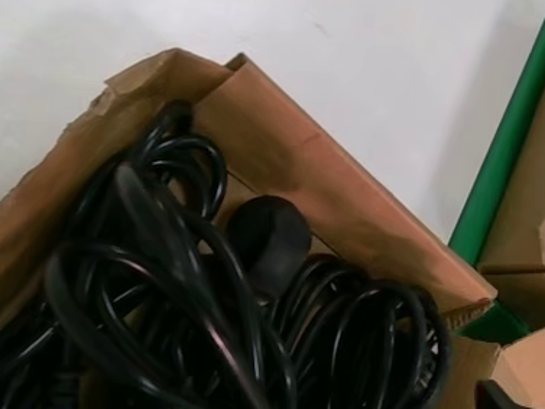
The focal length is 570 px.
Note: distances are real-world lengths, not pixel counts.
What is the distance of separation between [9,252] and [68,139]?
46mm

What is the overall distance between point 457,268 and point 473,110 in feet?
0.47

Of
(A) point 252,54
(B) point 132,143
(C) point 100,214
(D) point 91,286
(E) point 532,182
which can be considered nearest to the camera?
(D) point 91,286

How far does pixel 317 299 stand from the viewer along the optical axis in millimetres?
270

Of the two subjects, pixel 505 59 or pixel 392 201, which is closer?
pixel 392 201

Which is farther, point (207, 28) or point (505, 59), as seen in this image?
point (505, 59)

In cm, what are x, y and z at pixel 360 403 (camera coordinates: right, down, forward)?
(3.8, 8.6, 24.6)

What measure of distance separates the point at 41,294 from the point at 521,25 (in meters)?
0.37

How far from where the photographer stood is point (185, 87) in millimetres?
230

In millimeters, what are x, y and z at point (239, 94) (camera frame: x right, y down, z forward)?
(-13, -44, 227)

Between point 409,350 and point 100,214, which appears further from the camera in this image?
point 409,350

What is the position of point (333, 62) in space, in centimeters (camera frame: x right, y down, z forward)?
(3.4, -8.0, 31.4)

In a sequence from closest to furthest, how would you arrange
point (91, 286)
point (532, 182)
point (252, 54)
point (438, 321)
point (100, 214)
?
1. point (91, 286)
2. point (100, 214)
3. point (438, 321)
4. point (252, 54)
5. point (532, 182)

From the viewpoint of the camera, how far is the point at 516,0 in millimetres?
407

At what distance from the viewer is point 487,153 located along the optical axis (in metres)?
0.37

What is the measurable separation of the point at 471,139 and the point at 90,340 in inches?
11.24

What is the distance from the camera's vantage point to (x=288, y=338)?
258 mm

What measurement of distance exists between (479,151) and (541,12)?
146mm

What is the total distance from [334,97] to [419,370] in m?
0.15

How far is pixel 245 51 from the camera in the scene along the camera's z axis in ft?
0.94

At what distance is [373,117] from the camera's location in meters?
0.32

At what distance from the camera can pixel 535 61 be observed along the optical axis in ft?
1.33

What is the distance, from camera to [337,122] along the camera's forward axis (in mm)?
312
